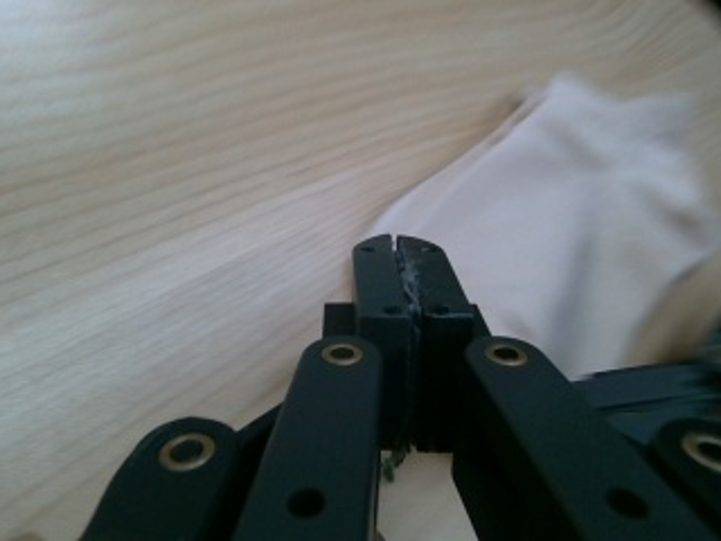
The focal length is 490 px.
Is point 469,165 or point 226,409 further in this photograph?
point 469,165

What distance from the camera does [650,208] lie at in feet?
0.693

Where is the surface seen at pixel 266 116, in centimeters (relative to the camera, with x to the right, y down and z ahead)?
(-2.9, -4.7, 14.8)

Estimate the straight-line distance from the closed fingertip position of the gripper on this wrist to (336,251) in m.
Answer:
0.029

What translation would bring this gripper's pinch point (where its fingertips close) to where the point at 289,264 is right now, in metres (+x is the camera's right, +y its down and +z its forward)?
(-0.024, -0.009, 0.013)

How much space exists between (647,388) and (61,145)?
0.468ft

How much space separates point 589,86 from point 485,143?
0.108 meters

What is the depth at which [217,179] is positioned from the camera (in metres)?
0.130

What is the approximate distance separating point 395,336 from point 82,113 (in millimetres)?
101

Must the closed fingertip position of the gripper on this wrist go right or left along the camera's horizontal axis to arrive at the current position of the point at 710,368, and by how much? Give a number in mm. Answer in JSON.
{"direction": "right", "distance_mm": 65}

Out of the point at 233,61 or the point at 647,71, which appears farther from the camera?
the point at 647,71

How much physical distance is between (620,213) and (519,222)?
0.057 m

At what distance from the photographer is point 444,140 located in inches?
7.09

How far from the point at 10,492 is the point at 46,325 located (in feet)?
0.101

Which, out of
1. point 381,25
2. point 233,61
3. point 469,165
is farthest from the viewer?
point 381,25

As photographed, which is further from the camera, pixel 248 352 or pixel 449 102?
pixel 449 102

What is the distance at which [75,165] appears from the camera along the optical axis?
0.114 meters

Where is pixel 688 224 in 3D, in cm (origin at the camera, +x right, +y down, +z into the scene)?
(14.5, -2.0, 22.0)

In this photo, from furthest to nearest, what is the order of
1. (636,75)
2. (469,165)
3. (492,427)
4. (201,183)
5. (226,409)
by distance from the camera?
(636,75) > (469,165) > (201,183) > (226,409) > (492,427)

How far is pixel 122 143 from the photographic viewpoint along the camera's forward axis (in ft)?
0.400

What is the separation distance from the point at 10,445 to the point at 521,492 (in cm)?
8.6

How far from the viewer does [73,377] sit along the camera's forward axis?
9.4 cm

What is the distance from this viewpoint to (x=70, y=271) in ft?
0.337

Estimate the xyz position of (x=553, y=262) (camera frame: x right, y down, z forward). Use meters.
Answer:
(0.066, -0.003, 0.170)

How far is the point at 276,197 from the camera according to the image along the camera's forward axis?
0.135 meters

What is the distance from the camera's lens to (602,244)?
0.187m

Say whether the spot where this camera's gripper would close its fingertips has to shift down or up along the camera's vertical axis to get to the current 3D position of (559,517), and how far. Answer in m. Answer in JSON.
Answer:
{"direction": "down", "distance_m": 0.016}
